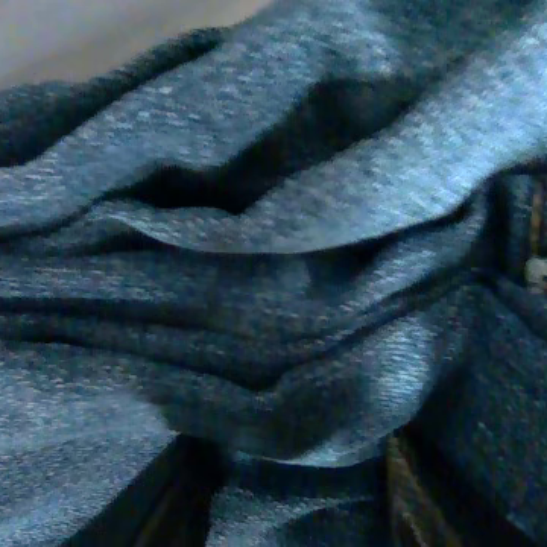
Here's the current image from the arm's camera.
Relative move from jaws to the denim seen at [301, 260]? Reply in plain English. The move that takes the tool tip to the denim seen at [301, 260], in its own frame, is 0.1 cm right, 3.6 cm up and 0.9 cm forward.
